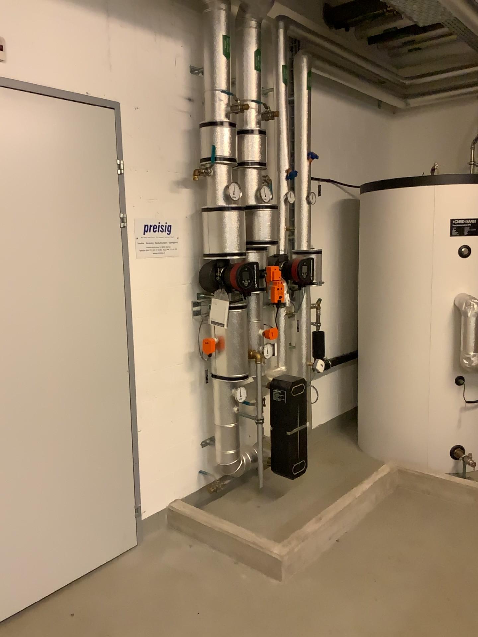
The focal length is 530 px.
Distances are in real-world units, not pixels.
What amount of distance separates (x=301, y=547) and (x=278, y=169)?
213cm

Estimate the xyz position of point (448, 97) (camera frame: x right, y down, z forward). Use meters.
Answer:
(1.79, -1.83, 4.52)

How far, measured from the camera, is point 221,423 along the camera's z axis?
3262 millimetres

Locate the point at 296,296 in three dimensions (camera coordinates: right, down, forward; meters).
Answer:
(0.37, -0.10, 3.36)

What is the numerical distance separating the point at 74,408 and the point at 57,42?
1610 millimetres

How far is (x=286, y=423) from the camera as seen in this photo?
3.13 m

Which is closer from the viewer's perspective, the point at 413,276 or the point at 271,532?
the point at 271,532

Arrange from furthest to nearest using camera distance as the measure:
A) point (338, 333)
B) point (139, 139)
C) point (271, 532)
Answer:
point (338, 333) → point (271, 532) → point (139, 139)

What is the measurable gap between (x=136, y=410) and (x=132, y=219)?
38.2 inches

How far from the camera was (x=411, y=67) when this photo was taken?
4.27m

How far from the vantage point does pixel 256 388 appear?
9.97 feet

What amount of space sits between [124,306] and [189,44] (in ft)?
4.76

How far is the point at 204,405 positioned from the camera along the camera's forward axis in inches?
125

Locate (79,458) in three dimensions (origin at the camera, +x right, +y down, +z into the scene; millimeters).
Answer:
(-742, 687, 2490)

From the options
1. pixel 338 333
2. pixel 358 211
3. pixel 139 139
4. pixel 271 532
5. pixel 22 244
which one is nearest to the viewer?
pixel 22 244

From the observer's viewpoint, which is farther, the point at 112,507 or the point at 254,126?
the point at 254,126

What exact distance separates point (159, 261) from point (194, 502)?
1.43 m

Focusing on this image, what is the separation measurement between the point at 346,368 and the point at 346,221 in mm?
1182

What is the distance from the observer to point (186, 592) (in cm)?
240

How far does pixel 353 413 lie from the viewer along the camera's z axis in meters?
4.34

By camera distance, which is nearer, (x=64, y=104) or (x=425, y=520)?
(x=64, y=104)

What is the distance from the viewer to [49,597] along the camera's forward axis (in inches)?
94.4

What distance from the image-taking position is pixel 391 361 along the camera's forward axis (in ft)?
11.9
